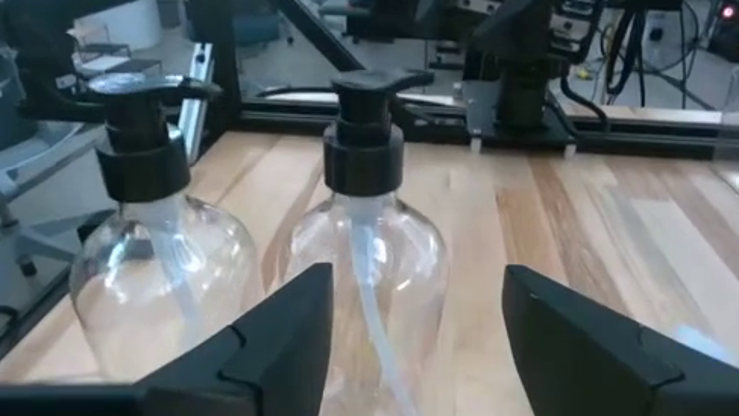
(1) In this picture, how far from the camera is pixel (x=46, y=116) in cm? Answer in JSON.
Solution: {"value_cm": 59.8}
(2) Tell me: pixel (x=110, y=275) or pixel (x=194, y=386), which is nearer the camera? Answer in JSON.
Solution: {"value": "pixel (x=194, y=386)"}
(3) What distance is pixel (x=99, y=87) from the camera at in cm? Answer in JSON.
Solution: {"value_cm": 15.7}
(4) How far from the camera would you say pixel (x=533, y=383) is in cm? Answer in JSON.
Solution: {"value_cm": 9.0}
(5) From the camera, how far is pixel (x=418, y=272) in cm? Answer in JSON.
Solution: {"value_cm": 19.0}
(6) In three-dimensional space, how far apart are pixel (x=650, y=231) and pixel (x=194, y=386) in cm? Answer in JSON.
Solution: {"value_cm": 44.4}
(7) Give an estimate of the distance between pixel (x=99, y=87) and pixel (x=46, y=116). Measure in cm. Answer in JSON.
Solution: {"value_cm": 54.5}
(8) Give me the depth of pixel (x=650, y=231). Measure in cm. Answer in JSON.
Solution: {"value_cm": 41.6}
